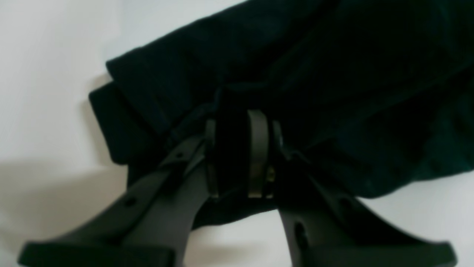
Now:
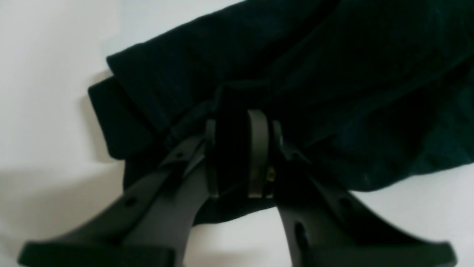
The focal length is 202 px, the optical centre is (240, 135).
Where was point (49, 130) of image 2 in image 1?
[38, 88]
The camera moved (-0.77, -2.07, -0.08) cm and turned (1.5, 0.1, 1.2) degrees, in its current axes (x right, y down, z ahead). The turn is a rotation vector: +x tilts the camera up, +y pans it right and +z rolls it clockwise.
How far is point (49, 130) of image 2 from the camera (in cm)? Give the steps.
In image 1: (38, 88)
Lens distortion: small
With the camera's turn undone = (38, 88) rotated by (-1.5, -0.1, -1.2) degrees = (38, 98)
Parallax in y = 98 − 130 = -32 px
Pixels from centre = 98 − 135 = -37 px
Depth = (focal length × move down − pixels from centre × move ahead) / parallax = (202 × (-2.07) − (-37) × (-0.08)) / (-32) = (-418.14 − 2.96) / (-32) = -421.1 / (-32) = 13.2 cm
